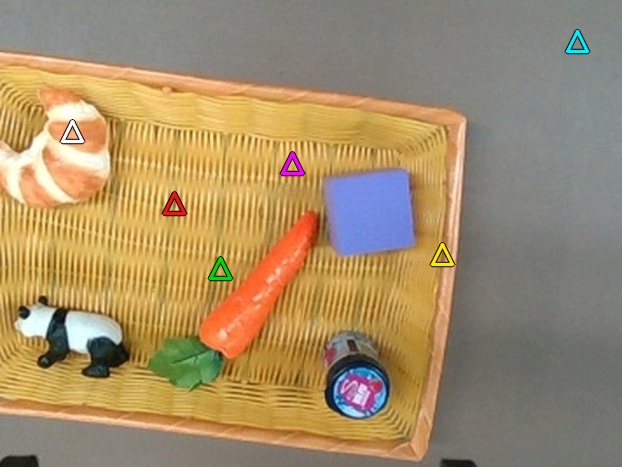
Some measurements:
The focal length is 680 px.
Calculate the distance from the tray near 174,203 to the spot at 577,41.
Around 14.6 inches.
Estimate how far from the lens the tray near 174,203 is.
22.8 inches, roughly.
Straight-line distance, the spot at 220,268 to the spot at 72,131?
Somewhere around 6.6 inches.
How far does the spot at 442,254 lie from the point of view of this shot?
Close to 21.0 inches.
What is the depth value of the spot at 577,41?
23.2 inches, roughly.
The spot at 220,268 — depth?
Approximately 23.1 inches.
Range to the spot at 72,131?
About 20.4 inches from the camera.
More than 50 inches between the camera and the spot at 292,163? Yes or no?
no
